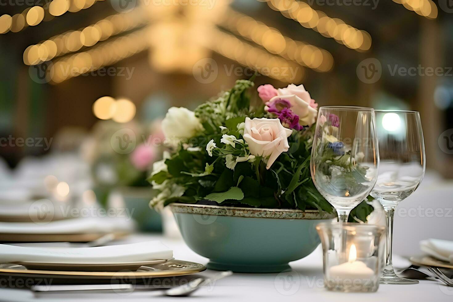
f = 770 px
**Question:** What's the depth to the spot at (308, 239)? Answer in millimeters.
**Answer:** Close to 907 millimeters.

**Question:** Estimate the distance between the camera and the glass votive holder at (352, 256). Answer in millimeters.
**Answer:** The depth is 754 millimeters.

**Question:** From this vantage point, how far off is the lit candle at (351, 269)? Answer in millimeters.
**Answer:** The depth is 761 millimeters.

